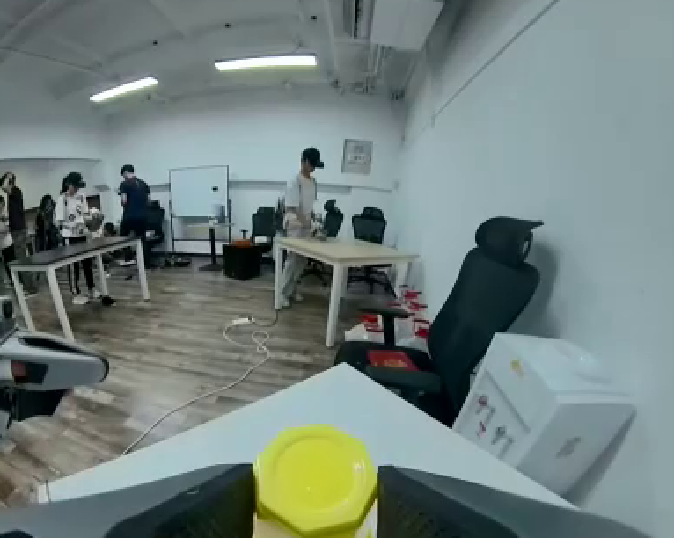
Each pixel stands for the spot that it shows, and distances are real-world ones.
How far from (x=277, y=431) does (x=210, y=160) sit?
524.7 cm

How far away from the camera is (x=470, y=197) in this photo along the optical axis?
164.3 cm

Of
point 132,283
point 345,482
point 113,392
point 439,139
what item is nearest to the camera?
point 345,482

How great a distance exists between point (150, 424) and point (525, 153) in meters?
2.282

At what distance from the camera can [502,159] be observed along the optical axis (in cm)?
127.9

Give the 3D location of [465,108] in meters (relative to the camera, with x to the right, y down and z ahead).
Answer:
(0.926, -1.207, 1.812)

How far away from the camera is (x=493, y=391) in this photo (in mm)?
593

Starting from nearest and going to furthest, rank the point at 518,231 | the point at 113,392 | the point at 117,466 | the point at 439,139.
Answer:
the point at 117,466
the point at 518,231
the point at 113,392
the point at 439,139

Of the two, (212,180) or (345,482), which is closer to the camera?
(345,482)

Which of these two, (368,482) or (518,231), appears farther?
(518,231)

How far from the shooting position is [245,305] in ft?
9.349

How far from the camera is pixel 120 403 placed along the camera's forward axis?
1159 mm

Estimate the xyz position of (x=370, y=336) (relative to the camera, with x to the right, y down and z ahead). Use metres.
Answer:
(0.186, 0.363, 1.411)

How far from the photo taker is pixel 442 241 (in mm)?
2056

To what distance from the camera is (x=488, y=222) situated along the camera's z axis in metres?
1.047

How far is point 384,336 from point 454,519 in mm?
1354

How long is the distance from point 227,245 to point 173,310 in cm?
145.4

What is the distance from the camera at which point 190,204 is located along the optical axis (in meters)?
4.639

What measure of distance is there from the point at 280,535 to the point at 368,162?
15.981 ft

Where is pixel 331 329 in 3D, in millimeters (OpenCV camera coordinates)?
(-40, 483, 2095)

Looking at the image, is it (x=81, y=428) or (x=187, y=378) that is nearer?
(x=81, y=428)

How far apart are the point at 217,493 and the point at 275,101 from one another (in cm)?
529.5

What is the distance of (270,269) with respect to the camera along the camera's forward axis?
171.91 inches
